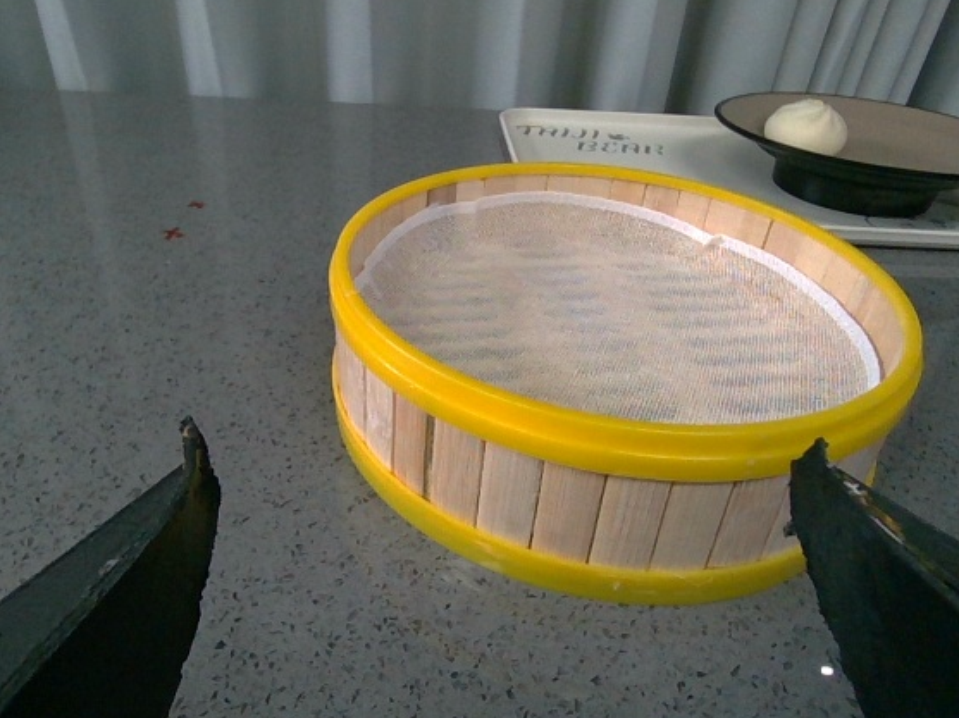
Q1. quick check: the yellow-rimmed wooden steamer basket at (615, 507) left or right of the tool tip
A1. right

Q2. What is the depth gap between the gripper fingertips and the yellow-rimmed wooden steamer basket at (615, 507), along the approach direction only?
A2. Still 6.3 centimetres.

